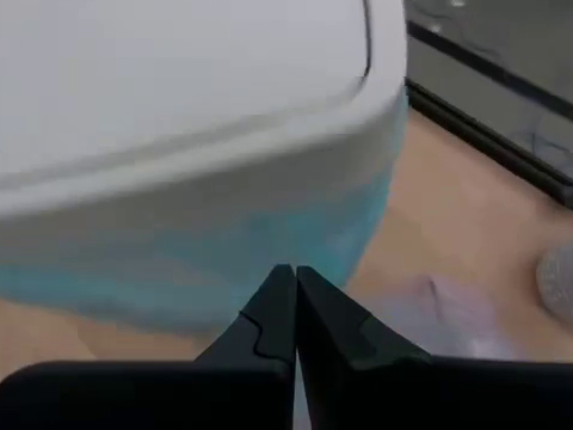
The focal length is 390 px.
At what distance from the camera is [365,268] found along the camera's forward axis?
0.44m

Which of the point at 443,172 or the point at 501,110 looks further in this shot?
the point at 501,110

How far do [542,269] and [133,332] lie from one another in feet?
1.44

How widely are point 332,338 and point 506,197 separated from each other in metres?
0.47

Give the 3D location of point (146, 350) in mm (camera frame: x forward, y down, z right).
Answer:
(405, 146, -152)

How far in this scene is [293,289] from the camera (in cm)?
8.7

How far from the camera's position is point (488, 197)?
0.47m

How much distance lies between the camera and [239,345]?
0.06m

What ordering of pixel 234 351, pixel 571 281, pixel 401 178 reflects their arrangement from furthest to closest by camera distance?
pixel 401 178
pixel 571 281
pixel 234 351

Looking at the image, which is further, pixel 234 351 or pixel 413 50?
pixel 413 50

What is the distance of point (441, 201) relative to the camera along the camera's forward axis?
0.47m

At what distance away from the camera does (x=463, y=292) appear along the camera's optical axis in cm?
42.5

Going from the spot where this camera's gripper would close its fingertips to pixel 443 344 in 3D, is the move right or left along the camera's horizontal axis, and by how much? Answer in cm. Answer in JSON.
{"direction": "right", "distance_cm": 15.8}

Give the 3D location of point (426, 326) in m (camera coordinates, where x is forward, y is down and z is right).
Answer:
(0.412, 0.115, 0.144)

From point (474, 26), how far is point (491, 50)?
13.5 cm

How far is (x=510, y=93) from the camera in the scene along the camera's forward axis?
4.984 ft

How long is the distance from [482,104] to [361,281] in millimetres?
1340

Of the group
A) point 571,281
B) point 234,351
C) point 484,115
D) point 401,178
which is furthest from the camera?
point 484,115

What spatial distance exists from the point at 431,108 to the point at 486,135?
7.2 cm

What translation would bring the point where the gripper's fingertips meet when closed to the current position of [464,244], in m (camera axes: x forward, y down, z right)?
(0.337, 0.013, 0.196)

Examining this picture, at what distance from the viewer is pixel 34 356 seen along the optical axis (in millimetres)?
402

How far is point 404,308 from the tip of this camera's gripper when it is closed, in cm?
34.2

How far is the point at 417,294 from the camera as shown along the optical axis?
42.4 cm

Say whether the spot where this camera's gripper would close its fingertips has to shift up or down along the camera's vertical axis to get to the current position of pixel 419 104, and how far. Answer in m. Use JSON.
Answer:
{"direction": "up", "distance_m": 0.160}

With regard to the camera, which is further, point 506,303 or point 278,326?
point 506,303

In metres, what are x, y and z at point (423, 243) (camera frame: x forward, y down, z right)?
(0.447, 0.031, 0.151)

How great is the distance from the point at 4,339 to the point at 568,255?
0.60 metres
